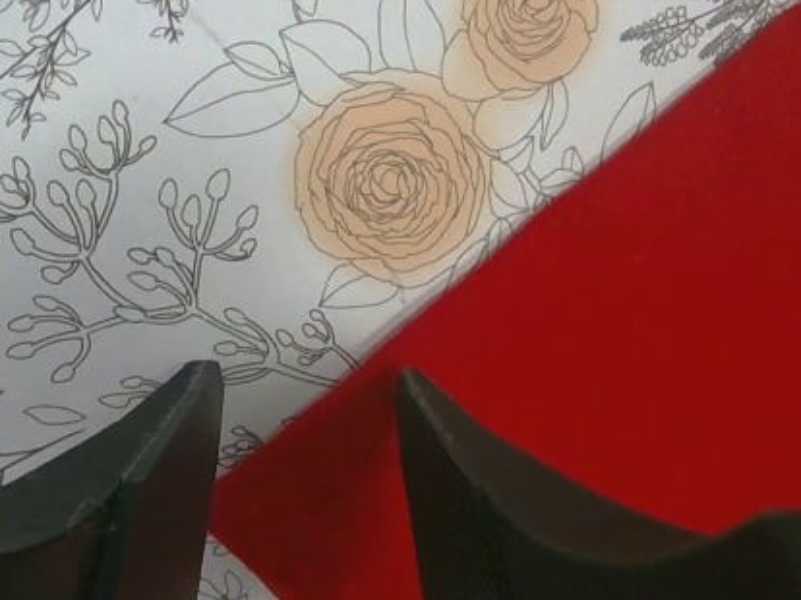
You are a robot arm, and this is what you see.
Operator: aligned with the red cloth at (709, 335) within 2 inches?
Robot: no
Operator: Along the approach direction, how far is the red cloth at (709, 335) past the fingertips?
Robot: 1.3 centimeters
